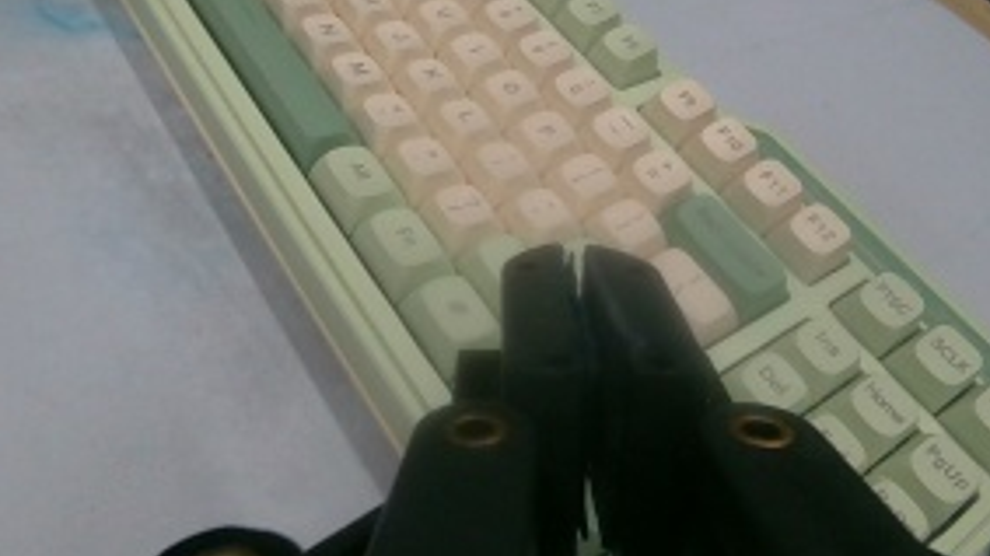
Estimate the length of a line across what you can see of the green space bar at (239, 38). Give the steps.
True span ≈ 1.9 cm
Edges: (221, 51), (272, 15)
Span in the image = √((272 − 221)² + (51 − 15)²) = 62 px
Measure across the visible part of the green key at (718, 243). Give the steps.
True span ≈ 3.7 cm
Edges: (681, 202), (775, 306)
Span in the image = √((775 − 681)² + (306 − 202)²) = 140 px
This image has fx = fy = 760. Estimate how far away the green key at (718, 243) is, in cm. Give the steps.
Depth = focal length × true span / span in the image = 760 × 3.7 / 140 = 20.1 cm
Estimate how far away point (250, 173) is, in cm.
20.1
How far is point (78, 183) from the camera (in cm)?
20.7
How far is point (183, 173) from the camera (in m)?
0.217
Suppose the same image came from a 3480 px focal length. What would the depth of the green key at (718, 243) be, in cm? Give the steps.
Depth = focal length × true span / span in the image = 3480 × 3.7 / 140 = 92.0 cm
